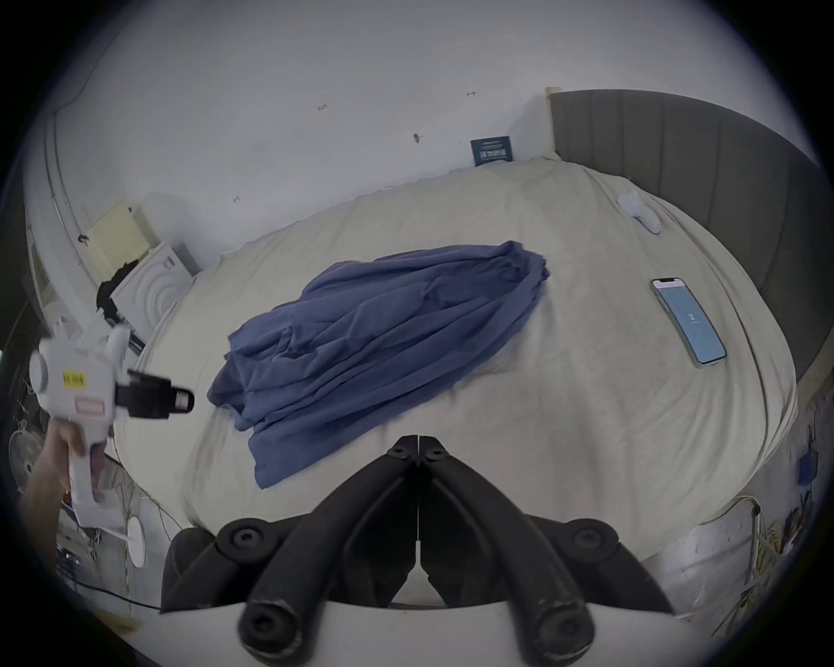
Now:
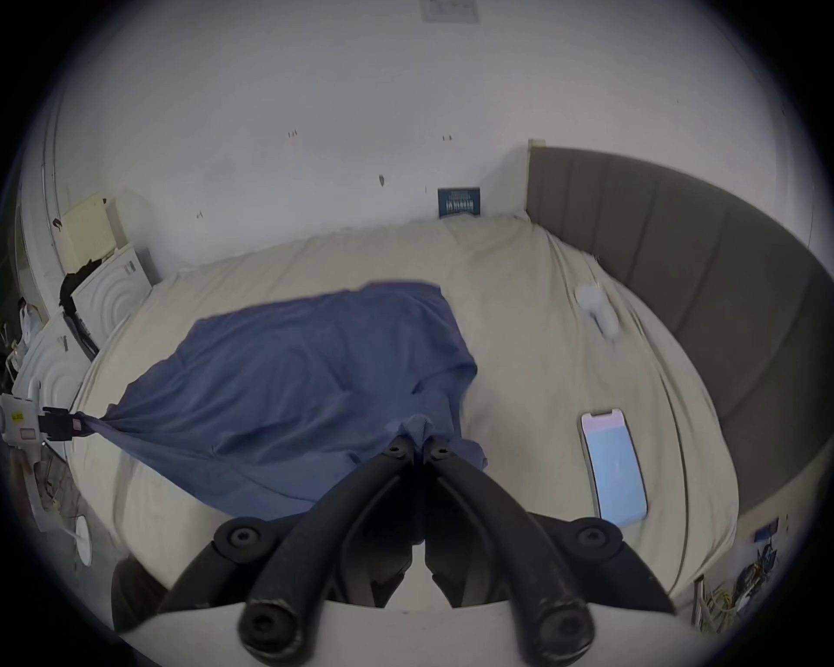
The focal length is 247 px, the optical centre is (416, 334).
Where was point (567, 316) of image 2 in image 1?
[616, 218]
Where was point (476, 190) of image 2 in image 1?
[506, 139]
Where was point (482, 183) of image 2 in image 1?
[510, 131]
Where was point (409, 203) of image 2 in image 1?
[444, 156]
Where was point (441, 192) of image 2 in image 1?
[473, 143]
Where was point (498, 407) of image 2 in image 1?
[584, 275]
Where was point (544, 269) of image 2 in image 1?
[587, 189]
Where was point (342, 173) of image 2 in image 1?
[375, 136]
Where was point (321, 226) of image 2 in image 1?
[362, 189]
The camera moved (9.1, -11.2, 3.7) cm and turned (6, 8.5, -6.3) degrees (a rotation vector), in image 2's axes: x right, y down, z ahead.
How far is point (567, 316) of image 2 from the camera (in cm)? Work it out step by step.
Same point in image 1: (616, 218)
Lens distortion: too large to triangulate
Depth ~ 37.3 cm
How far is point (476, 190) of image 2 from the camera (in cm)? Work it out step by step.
Same point in image 1: (506, 139)
Lens distortion: too large to triangulate
Depth ~ 90.1 cm
